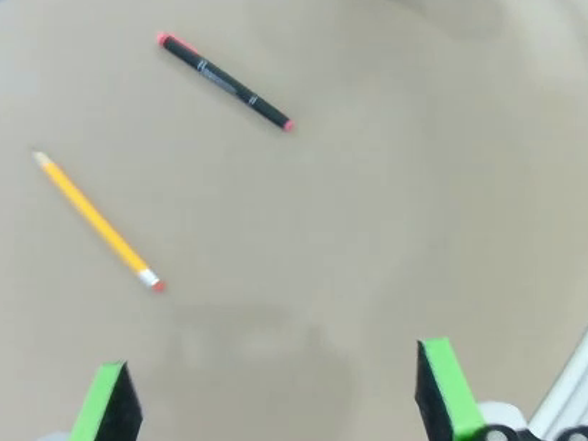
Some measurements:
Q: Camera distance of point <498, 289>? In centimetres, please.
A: Around 38.9 centimetres.
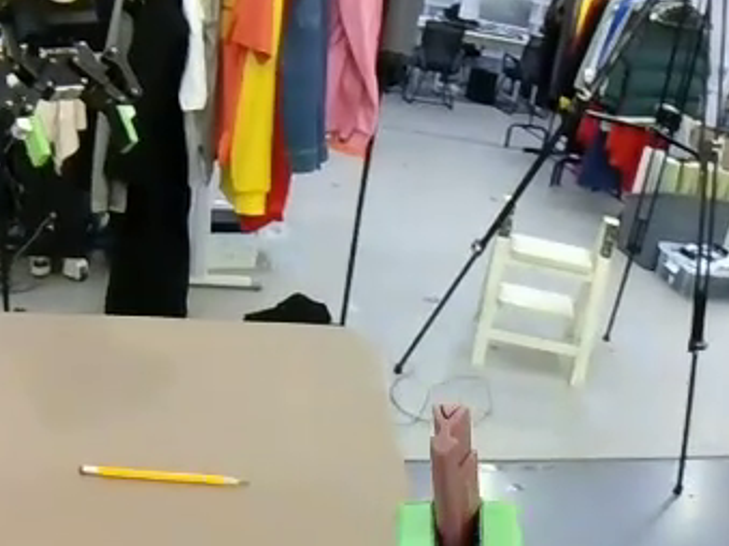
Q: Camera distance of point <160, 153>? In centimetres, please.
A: Around 193.3 centimetres.
